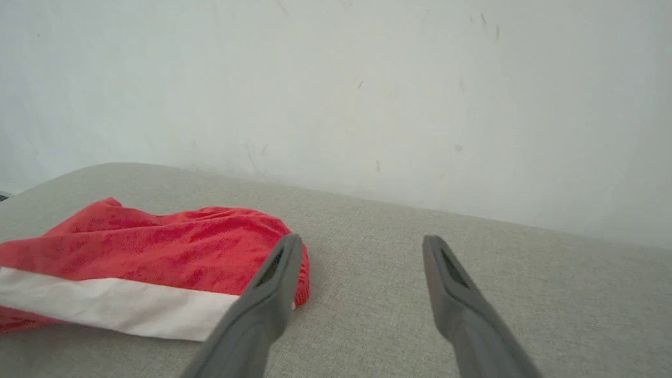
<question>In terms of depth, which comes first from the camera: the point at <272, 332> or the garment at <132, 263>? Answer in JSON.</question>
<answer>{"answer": "point at <272, 332>"}</answer>
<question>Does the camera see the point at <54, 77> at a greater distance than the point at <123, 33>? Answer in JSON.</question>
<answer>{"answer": true}</answer>
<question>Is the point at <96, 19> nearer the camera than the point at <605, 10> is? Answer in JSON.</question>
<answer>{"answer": false}</answer>
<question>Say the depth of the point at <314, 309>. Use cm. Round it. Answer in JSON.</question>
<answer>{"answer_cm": 24}</answer>
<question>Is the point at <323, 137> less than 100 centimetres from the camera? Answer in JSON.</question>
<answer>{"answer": true}</answer>
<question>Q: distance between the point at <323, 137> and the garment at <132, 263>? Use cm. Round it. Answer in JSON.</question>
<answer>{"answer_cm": 37}</answer>
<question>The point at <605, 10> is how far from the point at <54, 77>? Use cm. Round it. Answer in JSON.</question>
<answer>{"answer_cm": 107}</answer>
